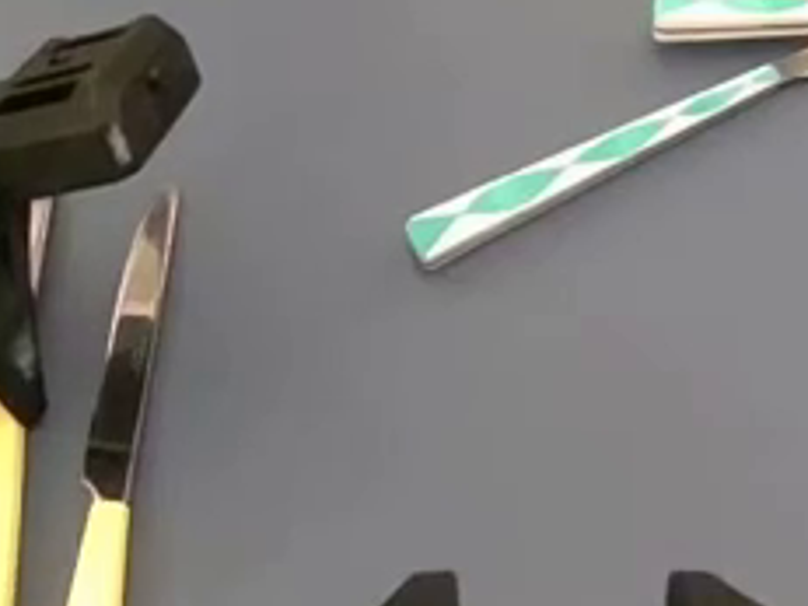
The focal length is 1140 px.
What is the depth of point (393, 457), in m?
0.320
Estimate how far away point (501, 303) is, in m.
0.331
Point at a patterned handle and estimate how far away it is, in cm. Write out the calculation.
Position in the image: (494, 208)
Opposite edges: (415, 248), (775, 68)
Size in pixels = sqrt((775 - 415)**2 + (248 - 68)**2) = 402 px
Actual size ~ 11.9 cm
Distance from the camera = focal length * actual size / size in pixels = 1140 * 11.9 / 402 = 33.7 cm
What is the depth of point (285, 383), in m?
0.334
